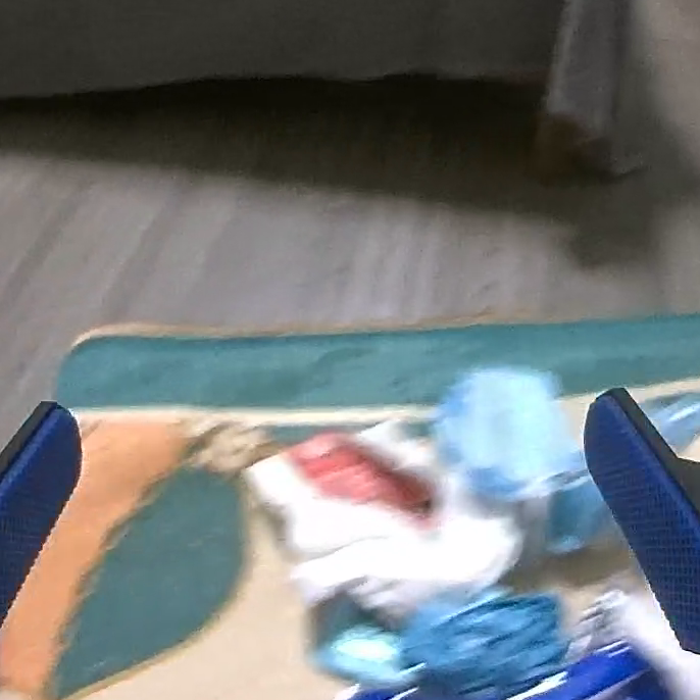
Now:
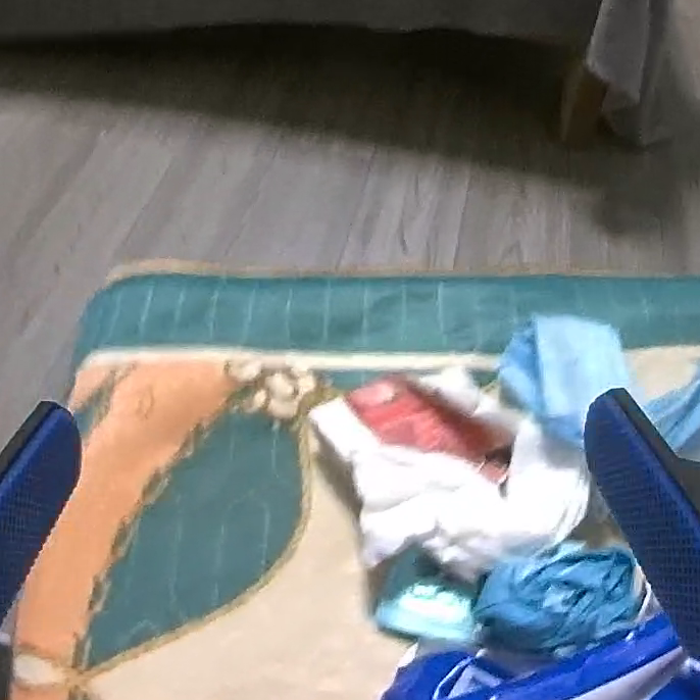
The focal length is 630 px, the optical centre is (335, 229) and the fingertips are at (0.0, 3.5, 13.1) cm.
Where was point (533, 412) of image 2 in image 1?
[465, 463]
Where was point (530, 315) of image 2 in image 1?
[470, 367]
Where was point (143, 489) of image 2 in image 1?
[104, 539]
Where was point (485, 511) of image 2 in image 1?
[411, 560]
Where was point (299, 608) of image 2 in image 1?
[245, 648]
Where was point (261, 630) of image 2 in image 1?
[211, 667]
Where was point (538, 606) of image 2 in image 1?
[451, 651]
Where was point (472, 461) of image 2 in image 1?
[400, 513]
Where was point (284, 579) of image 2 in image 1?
[230, 621]
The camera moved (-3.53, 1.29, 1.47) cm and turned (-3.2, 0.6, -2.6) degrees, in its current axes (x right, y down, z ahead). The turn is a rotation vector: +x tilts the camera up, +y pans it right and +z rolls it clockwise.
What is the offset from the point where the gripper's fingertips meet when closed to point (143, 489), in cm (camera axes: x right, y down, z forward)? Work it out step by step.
Same point in image 1: (104, 539)
Lens distortion: too large to triangulate
Estimated depth ≈ 25.7 cm
Right of the camera ≈ -8.7 cm
Down from the camera ≈ 11.7 cm
From the fingertips = (right, down, depth) - fingertips = (-8.7, 11.7, 25.7) - (0.0, 3.5, 13.1) = (-8.7, 8.2, 12.6) cm
Between the fingers? no
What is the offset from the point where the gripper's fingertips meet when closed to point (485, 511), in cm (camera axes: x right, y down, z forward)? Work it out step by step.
Same point in image 1: (411, 560)
Lens distortion: too large to triangulate
Estimated depth ≈ 22.1 cm
Right of the camera ≈ 5.8 cm
Down from the camera ≈ 10.9 cm
From the fingertips = (right, down, depth) - fingertips = (5.8, 10.9, 22.1) - (0.0, 3.5, 13.1) = (5.8, 7.4, 9.0) cm
Between the fingers? no
